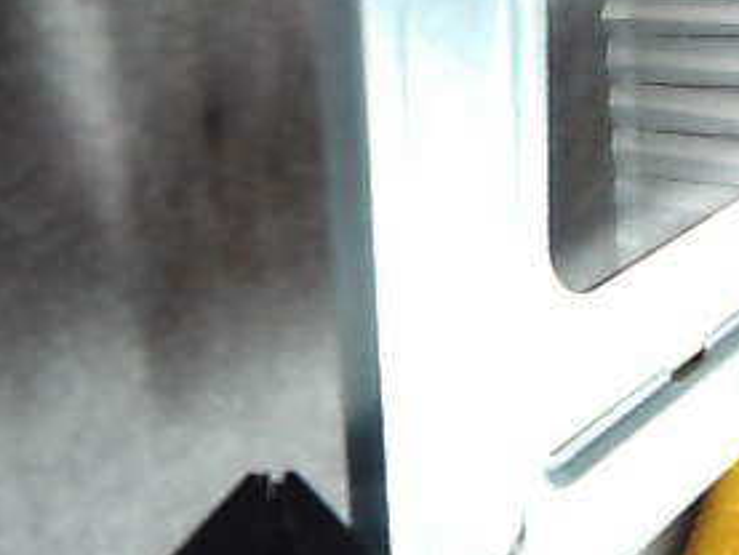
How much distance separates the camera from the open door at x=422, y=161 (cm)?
11.4

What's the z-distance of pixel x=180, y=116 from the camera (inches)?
5.8

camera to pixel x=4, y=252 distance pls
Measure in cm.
13.2

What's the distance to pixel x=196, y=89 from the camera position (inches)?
5.8

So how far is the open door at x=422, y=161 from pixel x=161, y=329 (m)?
0.054

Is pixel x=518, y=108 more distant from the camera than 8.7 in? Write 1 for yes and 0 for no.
0

